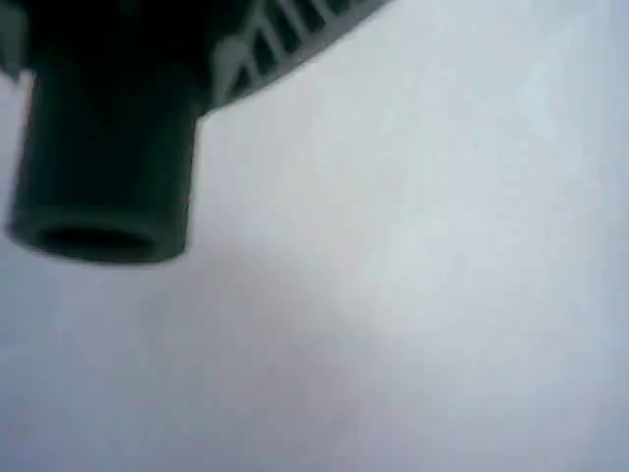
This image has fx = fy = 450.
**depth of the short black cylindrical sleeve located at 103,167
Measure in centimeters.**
The short black cylindrical sleeve located at 103,167 sits about 6.4 centimeters away.

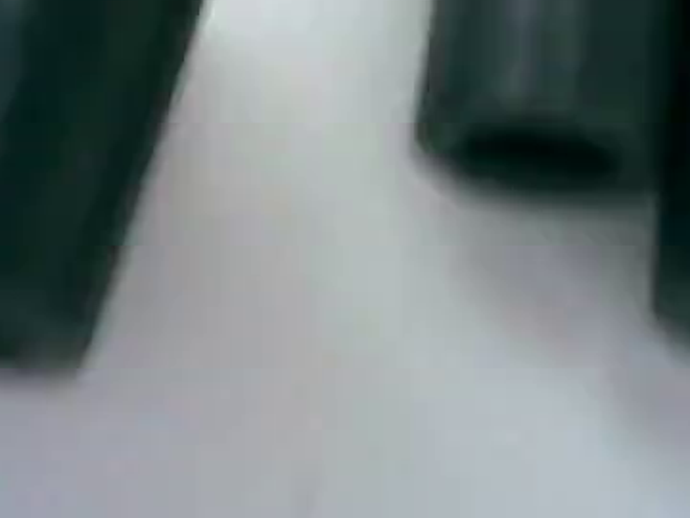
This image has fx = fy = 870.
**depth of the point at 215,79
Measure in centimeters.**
The point at 215,79 sits about 14.2 centimeters away.

